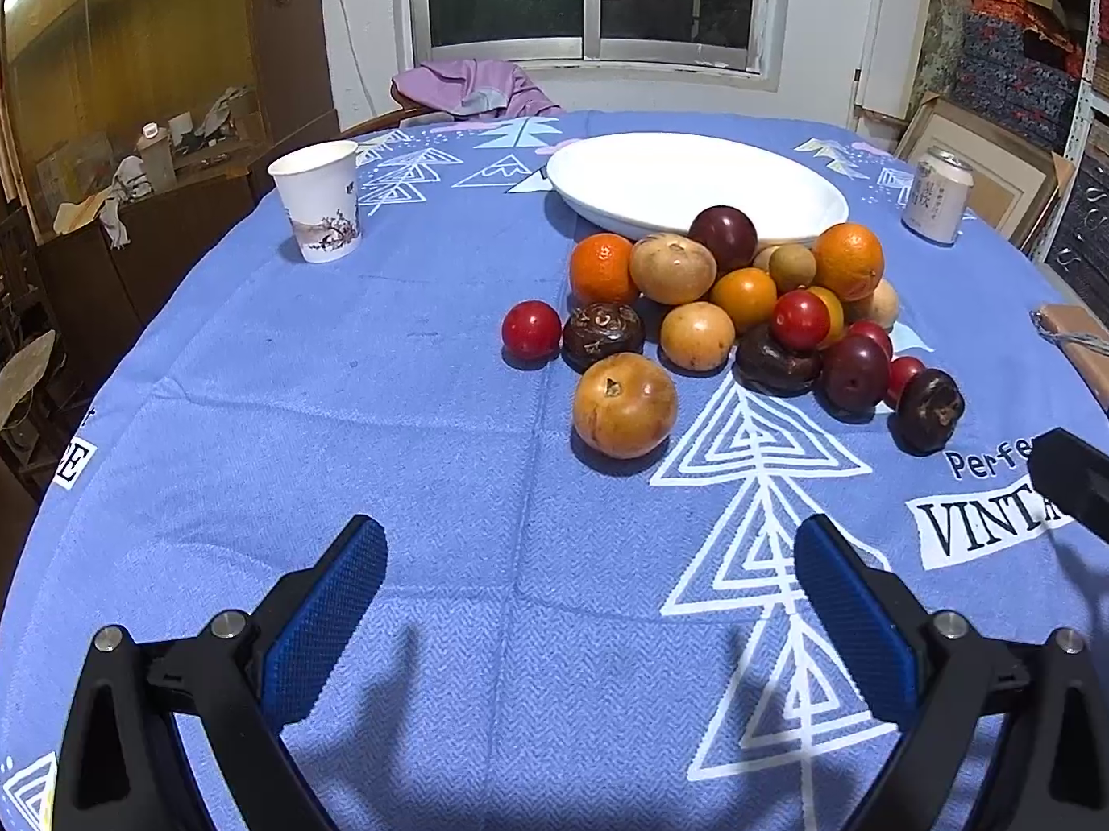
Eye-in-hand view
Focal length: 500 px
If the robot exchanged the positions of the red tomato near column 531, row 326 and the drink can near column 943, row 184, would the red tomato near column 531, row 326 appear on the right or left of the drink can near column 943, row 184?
right

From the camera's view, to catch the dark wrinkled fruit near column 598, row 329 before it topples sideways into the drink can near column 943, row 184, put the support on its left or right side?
right

